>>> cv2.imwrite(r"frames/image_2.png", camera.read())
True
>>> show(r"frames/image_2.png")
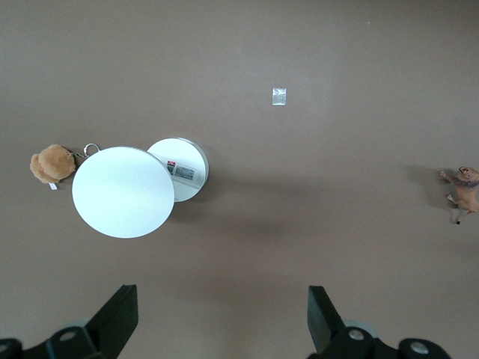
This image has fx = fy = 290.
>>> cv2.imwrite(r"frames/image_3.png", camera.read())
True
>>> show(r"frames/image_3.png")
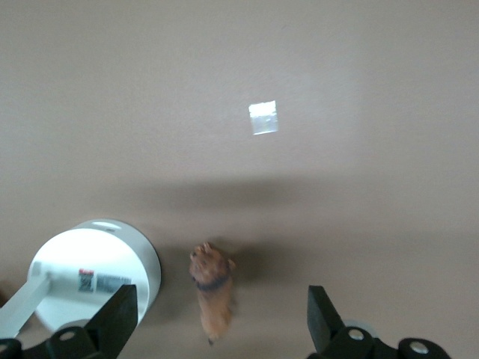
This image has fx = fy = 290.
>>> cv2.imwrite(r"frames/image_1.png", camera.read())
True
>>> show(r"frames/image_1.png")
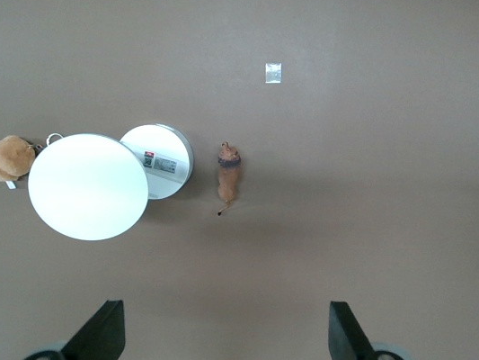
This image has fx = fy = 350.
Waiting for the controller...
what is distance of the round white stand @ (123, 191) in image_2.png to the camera About 348 millimeters from the camera.
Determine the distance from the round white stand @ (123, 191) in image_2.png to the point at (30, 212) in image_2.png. It's about 378 millimeters.
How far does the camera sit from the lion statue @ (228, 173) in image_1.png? Maybe 516 millimeters.
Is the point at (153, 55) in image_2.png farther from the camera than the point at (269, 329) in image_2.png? no
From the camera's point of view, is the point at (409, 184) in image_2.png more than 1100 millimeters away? no
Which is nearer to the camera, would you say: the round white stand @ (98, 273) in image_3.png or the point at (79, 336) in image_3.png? Closer: the point at (79, 336) in image_3.png
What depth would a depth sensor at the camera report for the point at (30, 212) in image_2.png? The point at (30, 212) in image_2.png sits about 586 millimeters away.
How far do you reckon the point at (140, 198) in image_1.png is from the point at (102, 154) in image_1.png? Close to 60 millimeters.
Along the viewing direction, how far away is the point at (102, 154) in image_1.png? The camera is 359 millimeters from the point at (102, 154) in image_1.png.
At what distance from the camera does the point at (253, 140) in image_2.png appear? It's roughly 542 millimeters from the lens.
